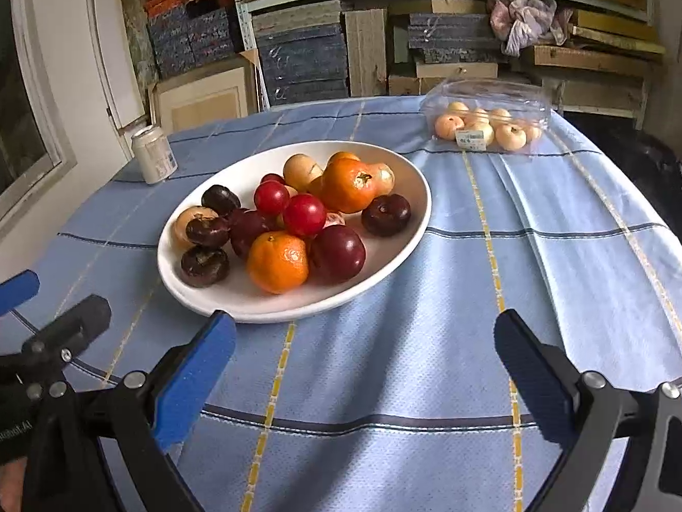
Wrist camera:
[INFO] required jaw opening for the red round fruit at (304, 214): 0.030 meters
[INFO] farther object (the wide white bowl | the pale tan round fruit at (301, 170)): the pale tan round fruit
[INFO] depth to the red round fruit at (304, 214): 0.217 meters
